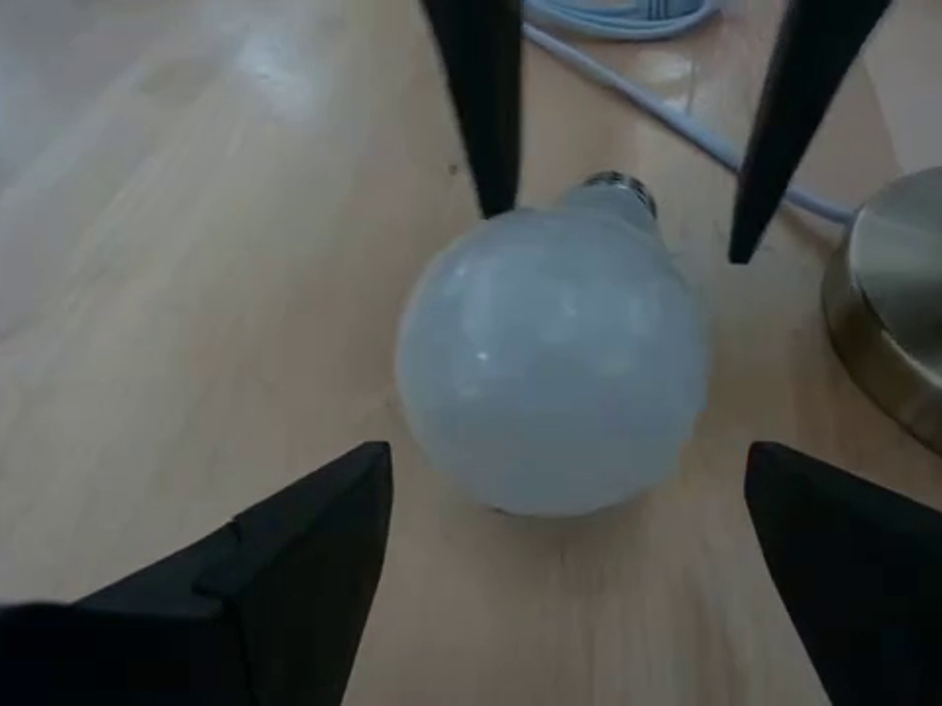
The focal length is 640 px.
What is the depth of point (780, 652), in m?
0.117
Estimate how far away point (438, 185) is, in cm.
20.7
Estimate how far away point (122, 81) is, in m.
0.259
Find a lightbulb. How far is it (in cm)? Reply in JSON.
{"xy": [552, 363], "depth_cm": 9.9}
